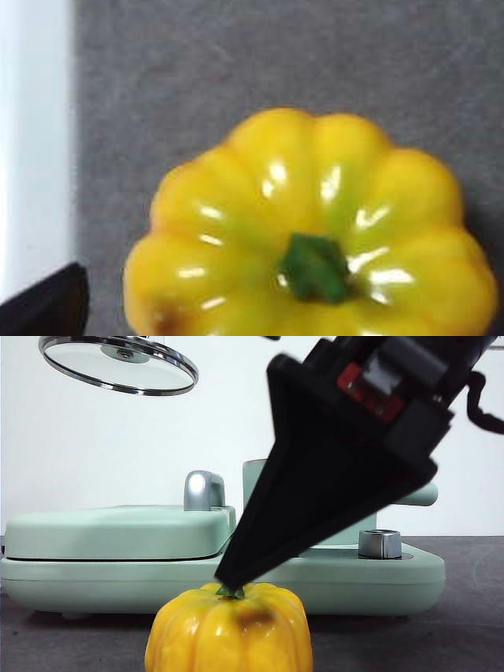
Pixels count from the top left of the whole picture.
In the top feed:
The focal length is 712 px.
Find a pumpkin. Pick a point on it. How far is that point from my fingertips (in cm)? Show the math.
Where the fingertips would meet: at (324, 285), depth ~ 12.3 cm
Pumpkin: at (309, 290), depth ~ 12.4 cm
Forward = object depth - fingertip depth = 12.4 - 12.3 = 0.1 cm
Right of the fingertips ~ -0.3 cm
Down from the fingertips ~ 0.1 cm
Straight-line distance = sqrt(forward**2 + right**2 + down**2) = sqrt(0.1**2 + (-0.3)**2 + 0.1**2) = 0.3 cm
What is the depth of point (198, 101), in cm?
20.6
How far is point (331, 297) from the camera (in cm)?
12.3
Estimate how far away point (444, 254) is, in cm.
12.7
